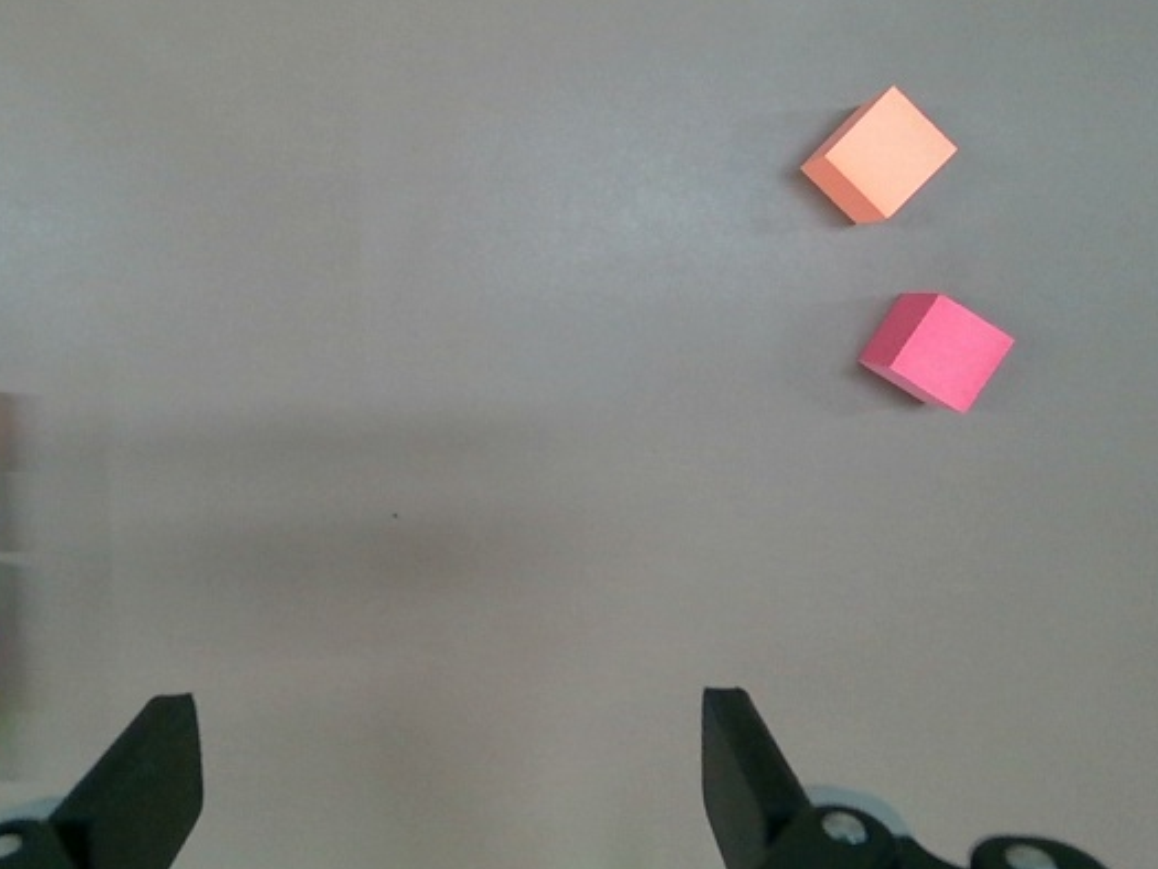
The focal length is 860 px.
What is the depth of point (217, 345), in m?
0.646
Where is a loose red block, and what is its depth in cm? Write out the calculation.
Location: (940, 351)
Edges: (882, 317), (987, 383)
Size in the image = √((987 - 882)² + (383 - 317)²) = 124 px
Physical size ≈ 8.2 cm
Distance = focal length · physical size / size in the image = 860 · 8.2 / 124 = 56.9 cm
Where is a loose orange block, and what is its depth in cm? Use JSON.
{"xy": [883, 155], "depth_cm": 55.2}
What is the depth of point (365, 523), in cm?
65.7
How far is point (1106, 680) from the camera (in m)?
0.646
